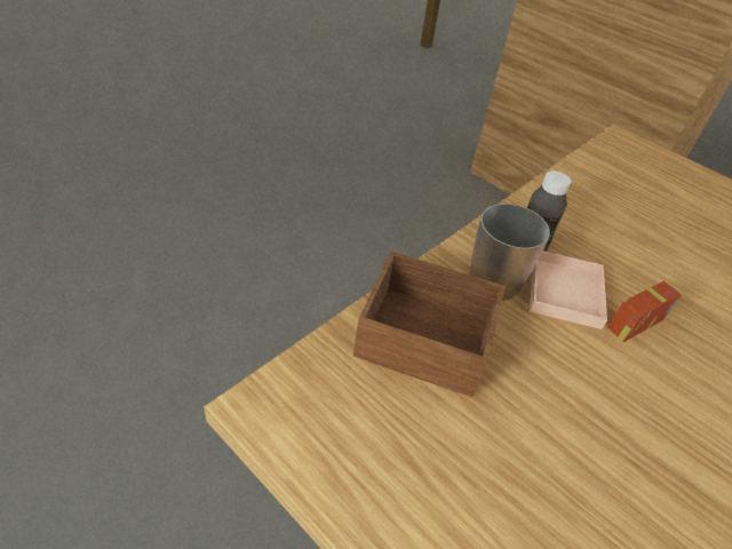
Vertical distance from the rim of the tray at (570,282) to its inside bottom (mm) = 14
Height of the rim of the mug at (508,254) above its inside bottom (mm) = 87
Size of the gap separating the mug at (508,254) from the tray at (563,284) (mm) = 11
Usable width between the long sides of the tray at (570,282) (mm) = 78
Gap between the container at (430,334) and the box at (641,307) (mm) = 135
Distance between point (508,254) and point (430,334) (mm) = 118
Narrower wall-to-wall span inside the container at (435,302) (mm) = 96
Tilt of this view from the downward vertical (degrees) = 45
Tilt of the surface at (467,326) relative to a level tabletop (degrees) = 0
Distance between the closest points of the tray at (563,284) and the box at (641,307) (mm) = 6
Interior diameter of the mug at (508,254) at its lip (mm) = 72
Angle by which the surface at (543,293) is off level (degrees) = 0
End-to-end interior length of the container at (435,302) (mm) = 116
